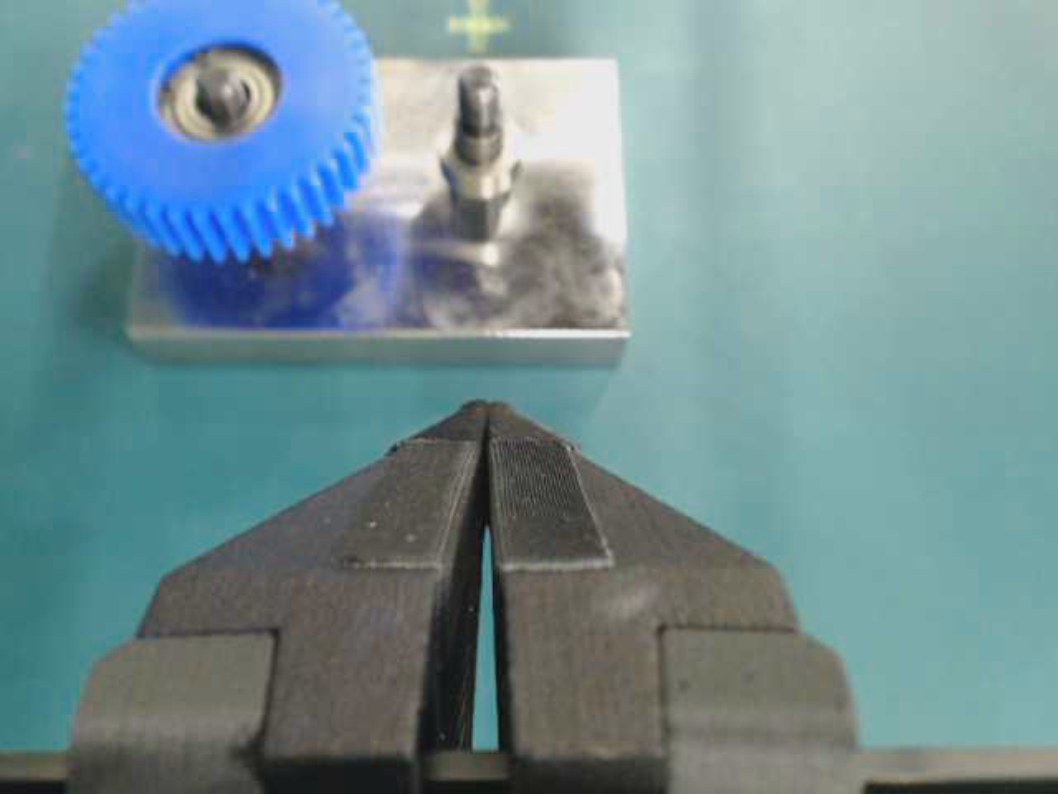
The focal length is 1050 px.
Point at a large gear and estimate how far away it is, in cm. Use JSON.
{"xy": [237, 191], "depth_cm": 26.1}
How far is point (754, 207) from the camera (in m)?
0.35
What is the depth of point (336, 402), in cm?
32.2
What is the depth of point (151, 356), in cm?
32.0
